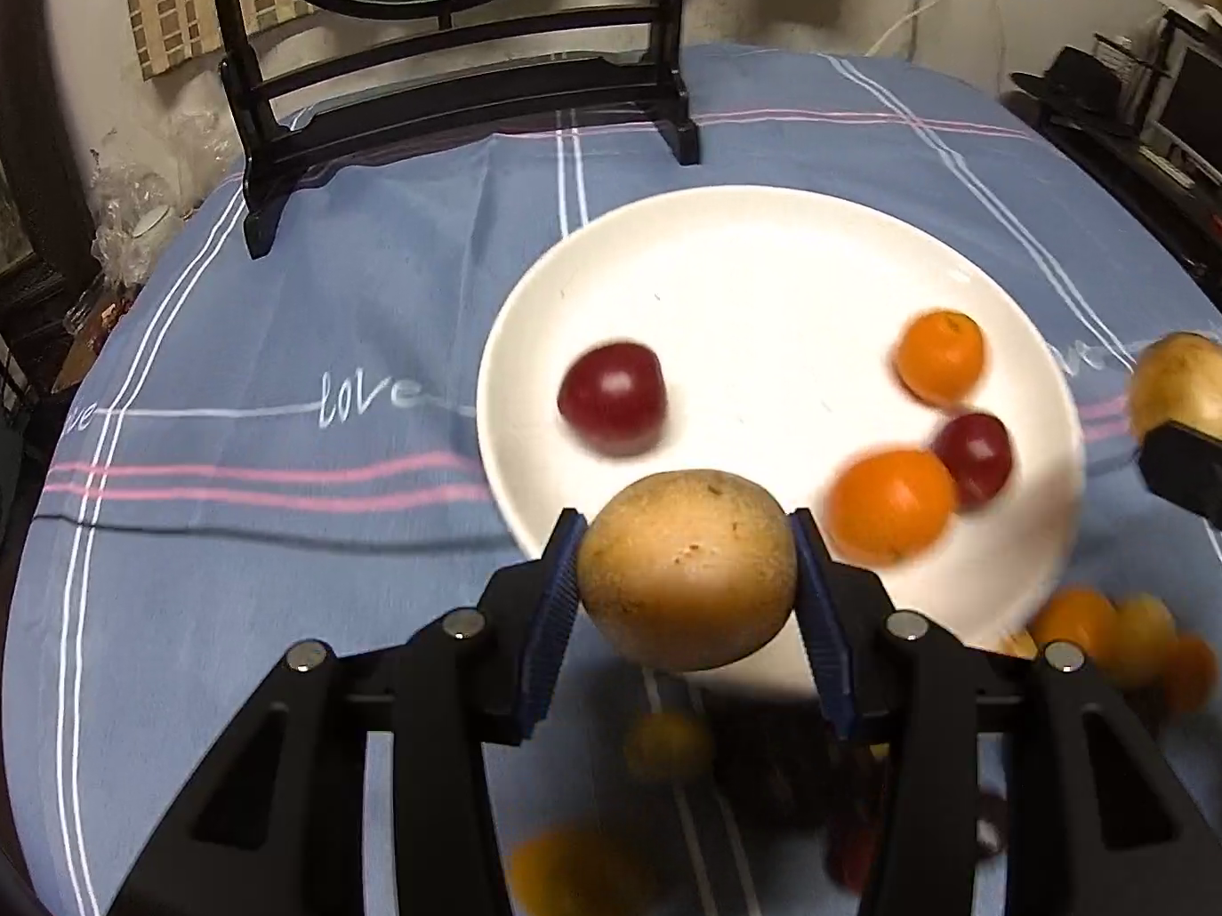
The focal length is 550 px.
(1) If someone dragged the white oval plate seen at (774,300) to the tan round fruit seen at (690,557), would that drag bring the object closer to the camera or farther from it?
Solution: closer
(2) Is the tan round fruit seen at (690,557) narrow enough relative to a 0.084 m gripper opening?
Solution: Yes
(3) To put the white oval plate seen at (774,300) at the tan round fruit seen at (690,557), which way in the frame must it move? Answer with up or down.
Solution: down
